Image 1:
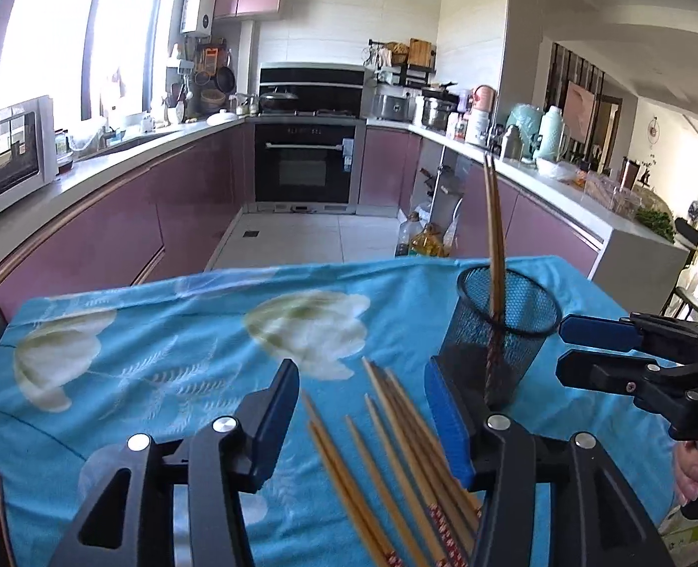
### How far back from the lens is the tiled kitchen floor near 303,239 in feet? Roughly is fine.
~7 feet

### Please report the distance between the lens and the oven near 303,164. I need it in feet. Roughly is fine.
~7 feet

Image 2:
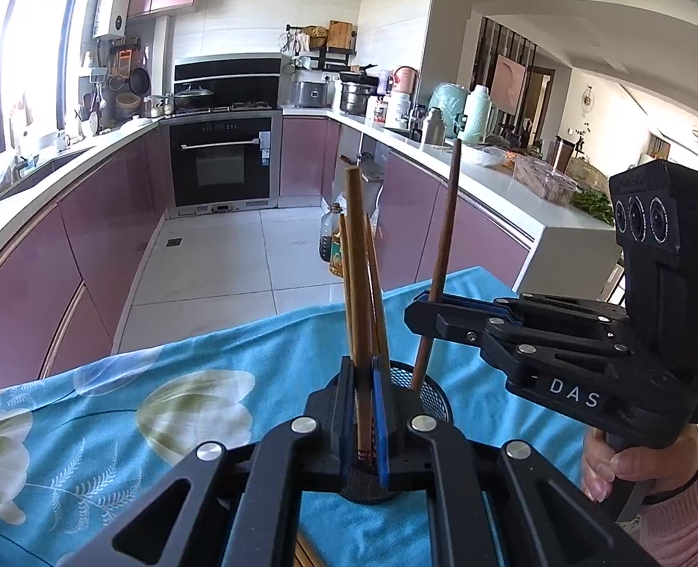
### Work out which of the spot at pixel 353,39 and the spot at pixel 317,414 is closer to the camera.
the spot at pixel 317,414

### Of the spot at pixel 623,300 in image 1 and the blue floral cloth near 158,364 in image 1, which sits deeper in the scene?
the spot at pixel 623,300 in image 1

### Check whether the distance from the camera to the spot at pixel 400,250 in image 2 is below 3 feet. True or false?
false

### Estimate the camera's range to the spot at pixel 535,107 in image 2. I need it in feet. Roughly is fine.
~10 feet

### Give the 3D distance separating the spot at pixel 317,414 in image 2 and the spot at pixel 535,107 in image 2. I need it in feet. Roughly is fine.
~15 feet

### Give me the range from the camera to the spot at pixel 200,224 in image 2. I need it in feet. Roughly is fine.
~7 feet

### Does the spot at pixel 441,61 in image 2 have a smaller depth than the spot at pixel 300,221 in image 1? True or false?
true

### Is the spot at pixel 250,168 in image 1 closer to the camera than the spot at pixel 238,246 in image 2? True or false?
false

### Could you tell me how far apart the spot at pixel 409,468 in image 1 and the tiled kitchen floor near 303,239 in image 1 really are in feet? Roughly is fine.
~6 feet

